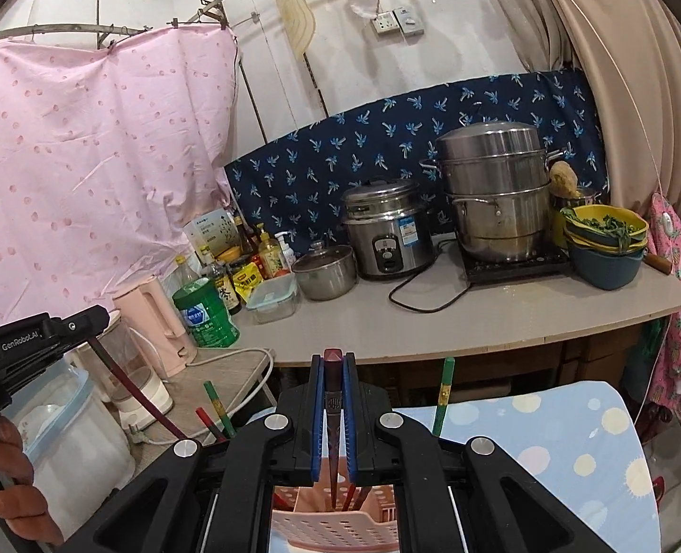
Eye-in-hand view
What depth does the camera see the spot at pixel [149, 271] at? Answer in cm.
Roughly 75.7 cm from the viewpoint.
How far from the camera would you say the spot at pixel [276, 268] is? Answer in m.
It's about 1.011 m away.
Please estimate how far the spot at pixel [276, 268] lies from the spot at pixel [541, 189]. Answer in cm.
Roughly 84.7 cm.
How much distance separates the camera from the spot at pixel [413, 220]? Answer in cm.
Around 76.2 cm.
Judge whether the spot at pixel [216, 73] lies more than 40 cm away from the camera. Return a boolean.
true
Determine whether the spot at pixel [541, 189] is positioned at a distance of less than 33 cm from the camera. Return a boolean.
false
